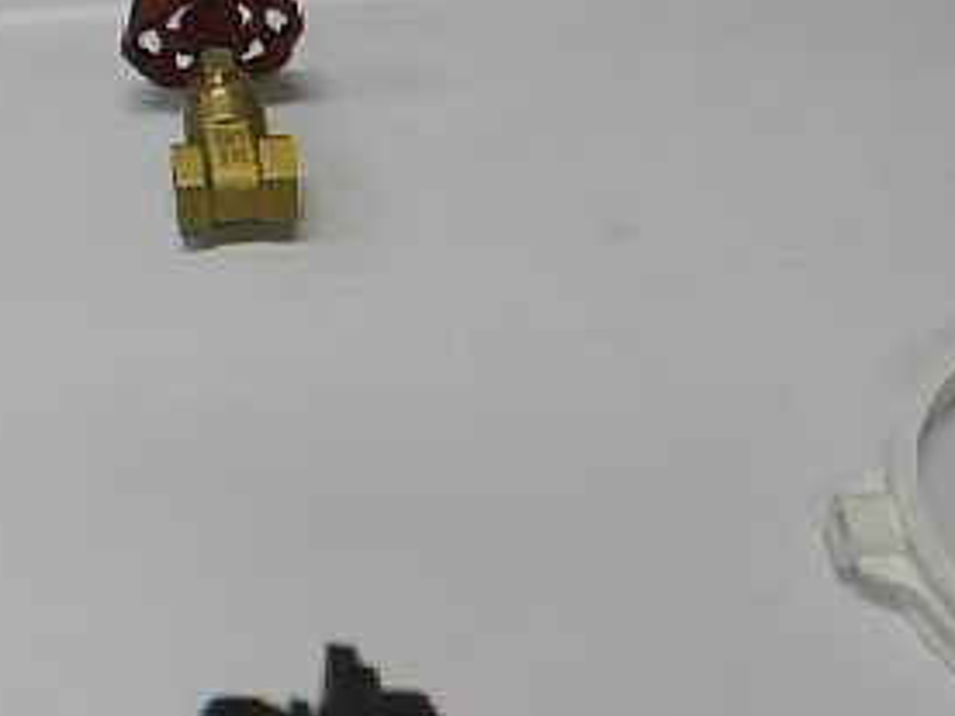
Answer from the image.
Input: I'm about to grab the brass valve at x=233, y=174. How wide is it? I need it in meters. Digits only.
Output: 0.03
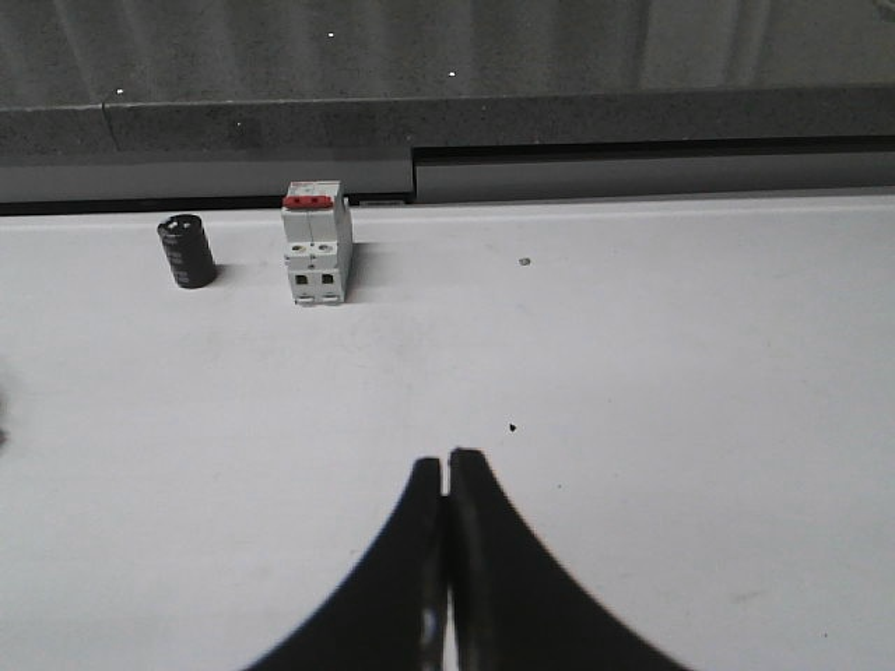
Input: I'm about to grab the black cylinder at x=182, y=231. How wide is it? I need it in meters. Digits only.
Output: 0.03
